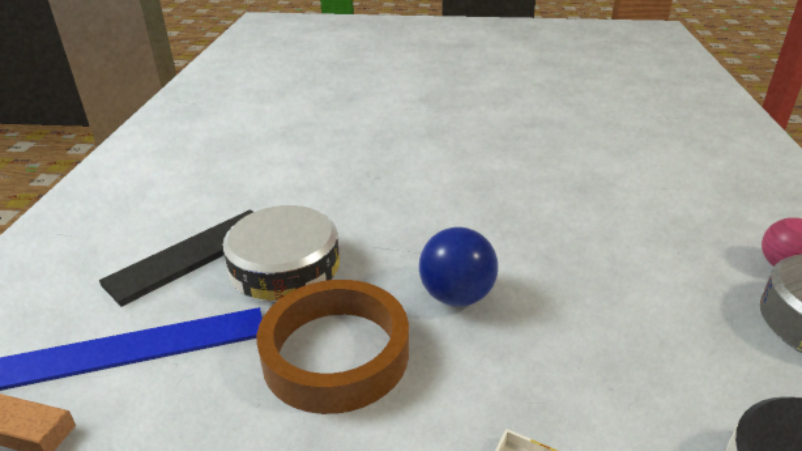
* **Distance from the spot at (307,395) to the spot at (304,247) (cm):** 12
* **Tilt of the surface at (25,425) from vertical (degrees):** 90
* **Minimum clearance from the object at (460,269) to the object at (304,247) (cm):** 7
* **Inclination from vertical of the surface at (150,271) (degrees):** 90
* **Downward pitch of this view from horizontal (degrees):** 35
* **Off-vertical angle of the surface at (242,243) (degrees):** 90
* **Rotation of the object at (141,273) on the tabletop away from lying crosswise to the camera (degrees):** 45
